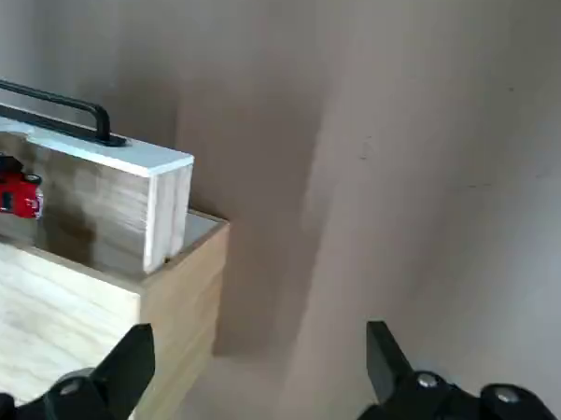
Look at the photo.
(1) Which way does the handle slide in the picture if it's pulled away from the red toy car, right or left?
Solution: Right
(2) If a robot sorting these two by position mixed up its rule and ordered them right-to-left instead of left-to-right, which comes first, the handle or the red toy car?
Solution: The handle
